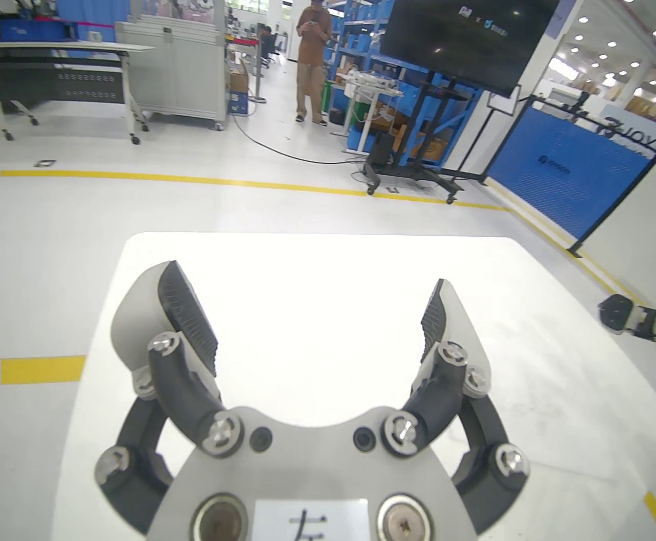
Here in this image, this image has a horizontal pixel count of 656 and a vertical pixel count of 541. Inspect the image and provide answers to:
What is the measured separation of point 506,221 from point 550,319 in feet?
9.003

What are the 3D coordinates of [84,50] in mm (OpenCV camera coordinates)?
(-1918, -1799, 1745)

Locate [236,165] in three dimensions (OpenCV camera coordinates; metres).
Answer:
(-0.745, -0.961, 2.209)

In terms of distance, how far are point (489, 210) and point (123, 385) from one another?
3.402 meters

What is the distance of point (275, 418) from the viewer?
0.274 meters

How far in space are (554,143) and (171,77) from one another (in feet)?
13.791

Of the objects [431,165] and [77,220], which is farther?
[431,165]

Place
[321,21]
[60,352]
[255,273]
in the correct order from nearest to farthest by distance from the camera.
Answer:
[255,273]
[60,352]
[321,21]

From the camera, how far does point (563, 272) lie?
2.182m

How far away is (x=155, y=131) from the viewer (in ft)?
7.677

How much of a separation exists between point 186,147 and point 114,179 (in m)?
0.788

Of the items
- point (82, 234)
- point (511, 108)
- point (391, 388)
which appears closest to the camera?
point (391, 388)

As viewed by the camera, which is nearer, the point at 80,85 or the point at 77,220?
the point at 77,220

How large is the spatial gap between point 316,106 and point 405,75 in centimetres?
132.8

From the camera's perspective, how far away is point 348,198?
2199 mm

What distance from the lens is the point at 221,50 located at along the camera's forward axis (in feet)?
7.484

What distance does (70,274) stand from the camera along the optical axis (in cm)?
109.8

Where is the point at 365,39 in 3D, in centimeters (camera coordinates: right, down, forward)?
(67.4, -330.2, 331.4)

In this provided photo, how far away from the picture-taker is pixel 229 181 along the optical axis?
198.7 centimetres

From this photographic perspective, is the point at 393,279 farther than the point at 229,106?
No

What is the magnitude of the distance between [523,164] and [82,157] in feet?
15.023

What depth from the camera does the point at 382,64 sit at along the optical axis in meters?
3.452

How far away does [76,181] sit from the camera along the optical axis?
1.568 meters
